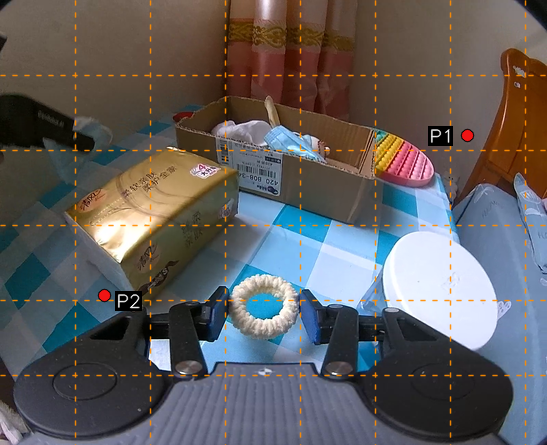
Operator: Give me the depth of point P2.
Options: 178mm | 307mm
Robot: 178mm
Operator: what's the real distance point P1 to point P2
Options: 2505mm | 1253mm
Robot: 1253mm
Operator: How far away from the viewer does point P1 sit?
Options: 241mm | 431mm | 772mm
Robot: 772mm
